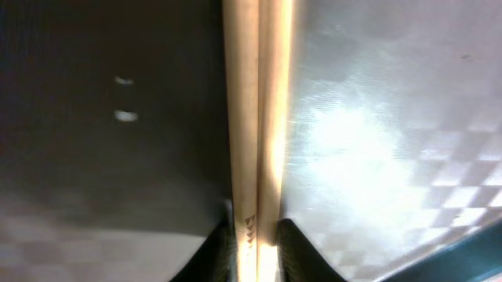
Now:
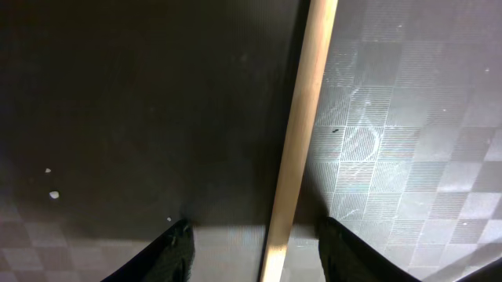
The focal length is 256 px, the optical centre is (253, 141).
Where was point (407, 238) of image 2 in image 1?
[472, 180]
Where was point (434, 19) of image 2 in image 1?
out of view
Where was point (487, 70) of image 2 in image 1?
out of view
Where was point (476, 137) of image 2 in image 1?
out of view
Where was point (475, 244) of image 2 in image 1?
out of view
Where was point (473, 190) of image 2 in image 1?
out of view
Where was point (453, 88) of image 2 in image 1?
out of view
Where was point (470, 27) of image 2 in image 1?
out of view
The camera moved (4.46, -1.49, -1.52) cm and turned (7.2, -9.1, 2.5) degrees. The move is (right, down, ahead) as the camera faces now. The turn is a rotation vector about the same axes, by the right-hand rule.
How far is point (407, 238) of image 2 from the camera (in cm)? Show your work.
Match in image 1: (472, 180)
Lens distortion: small
Corrected for the turn = (472, 180) rotated by (-7.2, 9.1, -2.5) degrees = (565, 211)
Disparity in x = 565 - 407 = 158 px
Pixels from centre = 565 - 253 = 312 px
Depth = (focal length * move right - pixels from centre * move ahead) / disparity = (256 * 4.46 - 312 * (-1.52)) / 158 = (1141.76 - (-474.24)) / 158 = 1616 / 158 = 10.2 cm
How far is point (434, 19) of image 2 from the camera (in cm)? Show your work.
Match in image 1: out of view, so can't triangulate
Depth: about 6.9 cm
